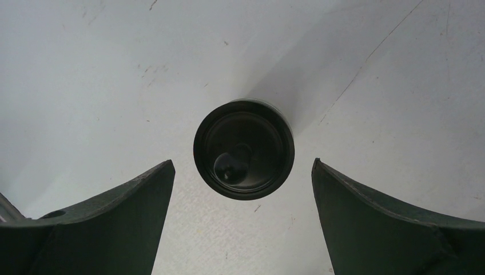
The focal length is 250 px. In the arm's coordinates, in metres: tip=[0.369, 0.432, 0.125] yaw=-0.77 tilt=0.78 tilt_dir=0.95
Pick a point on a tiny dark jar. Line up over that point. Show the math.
Tiny dark jar: at (243, 142)
Going straight down, the gripper lands at: (241, 165)
Gap right in the picture ~ 0.002 m
Gap up in the picture ~ 0.015 m
Picture right, in the arm's axes = (cos(yaw), sin(yaw)) = (cos(-0.77), sin(-0.77)) = (0.718, -0.696)
Picture up, in the arm's axes = (-sin(yaw), cos(yaw)) = (0.696, 0.718)
Move = gap right * picture right + gap up * picture up = 0.002 * (0.718, -0.696) + 0.015 * (0.696, 0.718) = (0.012, 0.009) m
New position = tip + move = (0.369, 0.432) + (0.012, 0.009) = (0.381, 0.441) m
Length of the move = sqrt(0.012**2 + 0.009**2) = 0.015 m
Lined up before the move (within 0.02 m)? 0.015 < 0.02, so yes
